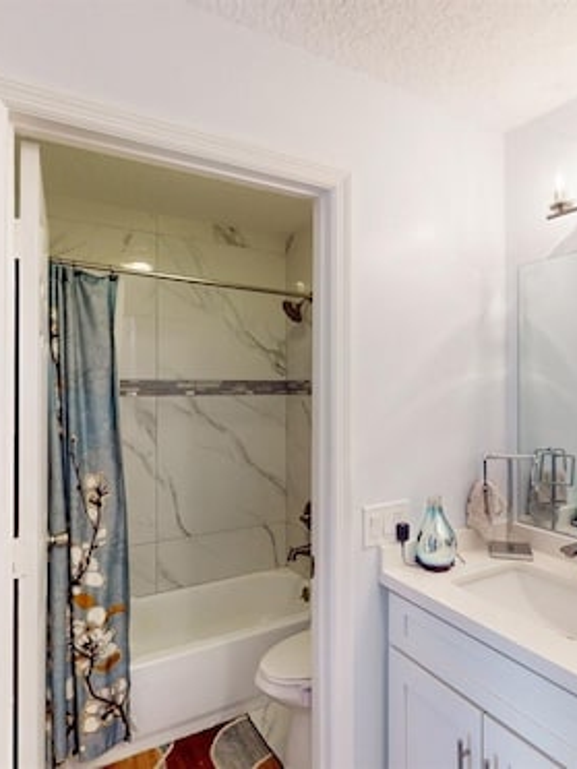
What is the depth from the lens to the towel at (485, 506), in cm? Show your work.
Opposite edges: (487, 481), (487, 541)
Real size across the view ≈ 20.1 cm
Size in the image = 541 - 481 = 60 px
Focal length ≈ 480 px
Depth = focal length × real size / size in the image = 480 × 20.1 / 60 = 160.8 cm
